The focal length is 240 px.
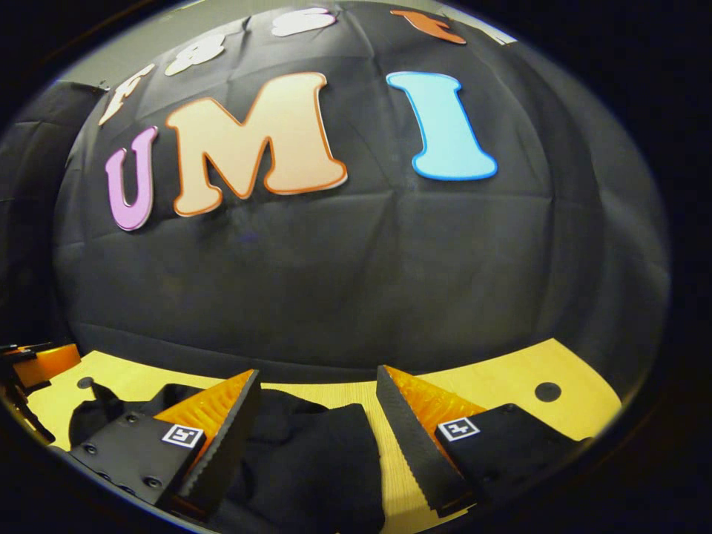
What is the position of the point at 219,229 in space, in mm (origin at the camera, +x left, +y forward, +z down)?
(253, 409, -88)

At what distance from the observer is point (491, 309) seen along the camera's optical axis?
0.40 metres

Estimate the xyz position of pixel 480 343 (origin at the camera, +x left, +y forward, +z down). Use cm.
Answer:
(-24.7, 40.8, 15.4)

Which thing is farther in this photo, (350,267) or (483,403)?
(350,267)

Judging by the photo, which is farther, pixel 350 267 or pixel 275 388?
pixel 350 267

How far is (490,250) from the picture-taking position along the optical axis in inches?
15.19

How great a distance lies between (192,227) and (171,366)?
42.1cm

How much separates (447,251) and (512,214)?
0.16 m

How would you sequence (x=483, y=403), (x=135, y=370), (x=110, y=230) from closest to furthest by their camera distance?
(x=483, y=403), (x=135, y=370), (x=110, y=230)

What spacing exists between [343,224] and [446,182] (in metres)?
0.20

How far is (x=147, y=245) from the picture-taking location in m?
0.41

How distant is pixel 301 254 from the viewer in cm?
41.1

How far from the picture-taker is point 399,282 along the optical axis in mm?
408

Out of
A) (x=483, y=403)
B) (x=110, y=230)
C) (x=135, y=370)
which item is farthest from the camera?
(x=110, y=230)

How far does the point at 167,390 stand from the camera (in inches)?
9.30

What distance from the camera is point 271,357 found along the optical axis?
442mm

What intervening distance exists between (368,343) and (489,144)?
48.8cm

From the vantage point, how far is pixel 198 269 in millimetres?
422

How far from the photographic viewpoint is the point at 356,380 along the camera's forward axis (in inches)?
16.44

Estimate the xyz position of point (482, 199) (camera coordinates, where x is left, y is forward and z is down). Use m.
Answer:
(-0.226, 0.375, -0.136)

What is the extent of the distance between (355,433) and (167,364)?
553 millimetres

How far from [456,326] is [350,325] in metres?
0.20
